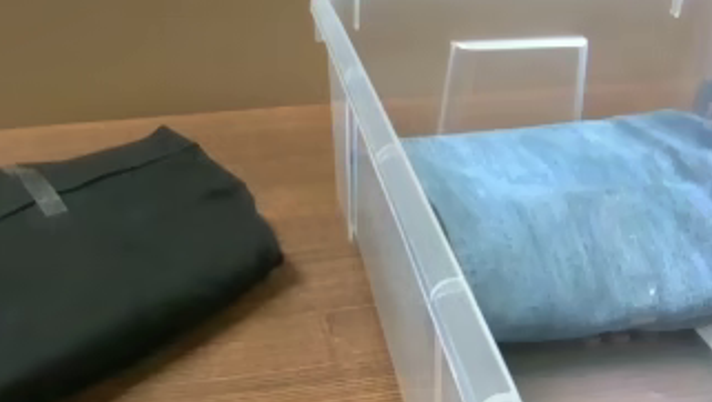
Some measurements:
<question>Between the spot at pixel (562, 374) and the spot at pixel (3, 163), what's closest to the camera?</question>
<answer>the spot at pixel (562, 374)</answer>
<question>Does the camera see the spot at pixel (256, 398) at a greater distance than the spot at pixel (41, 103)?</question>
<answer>no</answer>
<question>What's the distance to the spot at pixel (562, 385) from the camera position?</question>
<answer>approx. 35.0 cm</answer>
